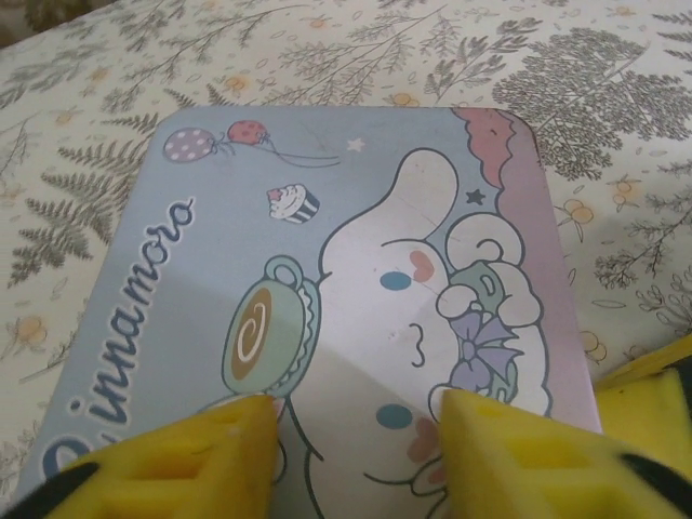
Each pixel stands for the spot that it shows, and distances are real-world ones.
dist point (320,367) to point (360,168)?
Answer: approx. 64mm
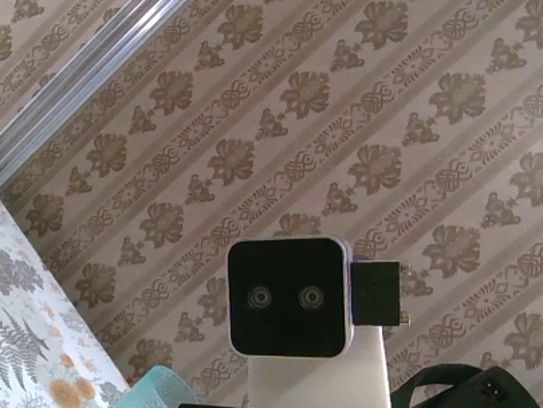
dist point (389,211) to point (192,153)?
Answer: approx. 285mm
